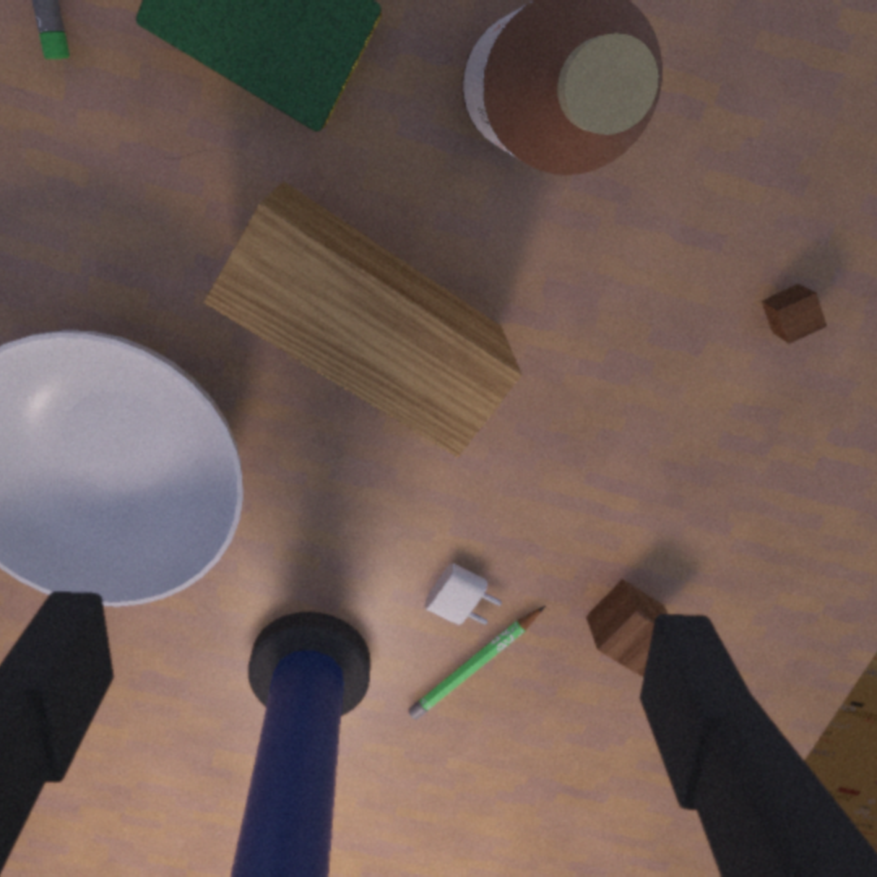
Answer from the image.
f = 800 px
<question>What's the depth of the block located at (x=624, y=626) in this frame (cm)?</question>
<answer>53.2cm.</answer>
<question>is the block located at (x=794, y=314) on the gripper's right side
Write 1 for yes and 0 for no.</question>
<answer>1</answer>
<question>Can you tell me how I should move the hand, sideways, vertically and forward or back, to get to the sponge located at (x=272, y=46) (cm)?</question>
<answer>Left 6.6cm; up 10.2cm; forward 33.8cm.</answer>
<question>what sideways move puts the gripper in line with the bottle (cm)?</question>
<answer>Right 6.1cm.</answer>
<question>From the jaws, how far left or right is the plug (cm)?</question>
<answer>Right 4.2cm.</answer>
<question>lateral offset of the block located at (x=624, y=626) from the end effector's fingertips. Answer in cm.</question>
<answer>Right 15.2cm.</answer>
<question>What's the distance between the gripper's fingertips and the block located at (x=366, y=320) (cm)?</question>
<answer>27.9cm.</answer>
